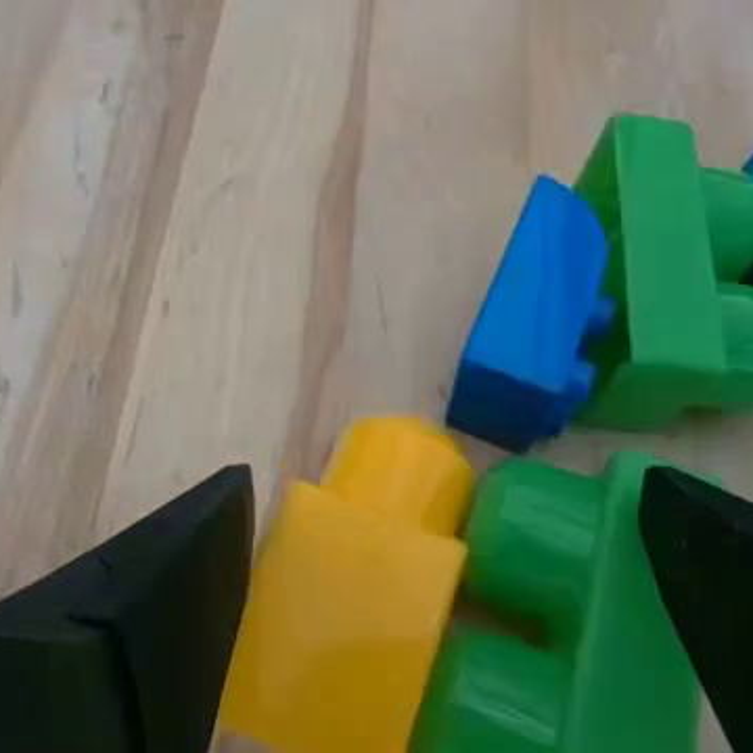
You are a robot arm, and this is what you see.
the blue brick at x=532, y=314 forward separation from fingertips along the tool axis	16 mm
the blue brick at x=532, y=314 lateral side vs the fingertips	Right
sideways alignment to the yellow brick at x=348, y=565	Left: 17 mm
